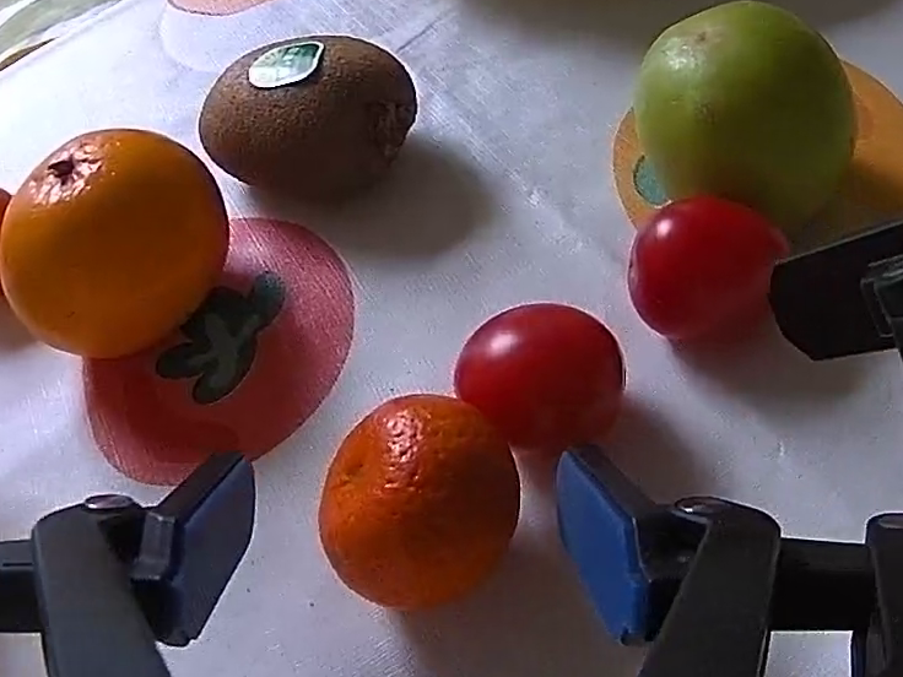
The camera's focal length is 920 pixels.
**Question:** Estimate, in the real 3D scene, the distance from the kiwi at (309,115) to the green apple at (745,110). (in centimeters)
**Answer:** 10.9 cm

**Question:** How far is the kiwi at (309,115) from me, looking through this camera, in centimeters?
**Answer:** 23.3 cm

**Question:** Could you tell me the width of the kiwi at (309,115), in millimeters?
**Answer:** 61 mm

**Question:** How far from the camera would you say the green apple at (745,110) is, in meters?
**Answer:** 0.186 m

